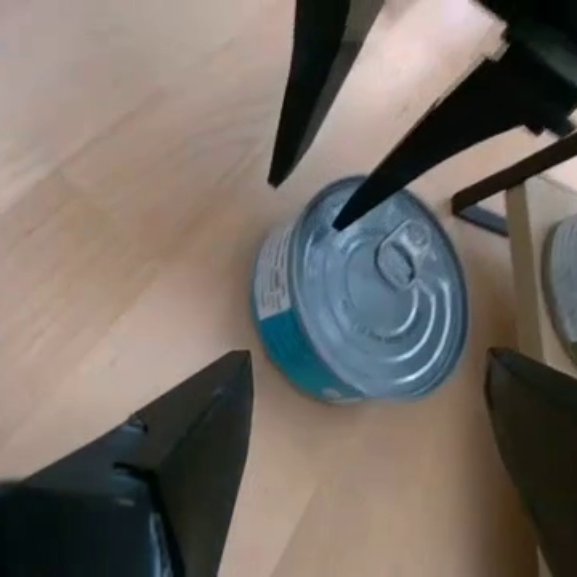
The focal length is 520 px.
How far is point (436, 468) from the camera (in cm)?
22.9
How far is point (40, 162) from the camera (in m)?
0.164
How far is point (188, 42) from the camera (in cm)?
20.8
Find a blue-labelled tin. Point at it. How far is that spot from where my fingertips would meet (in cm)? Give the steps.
Where the fingertips would meet: at (362, 376), depth ≈ 10.9 cm
Blue-labelled tin: at (358, 287), depth ≈ 18.6 cm
Forward = object depth - fingertip depth = 18.6 - 10.9 = 7.7 cm
Right of the fingertips ≈ 0.6 cm
Down from the fingertips ≈ -1.8 cm
Total distance = √(forward² + right² + down²) = √(7.7² + 0.6² + (-1.8)²) = 7.9 cm
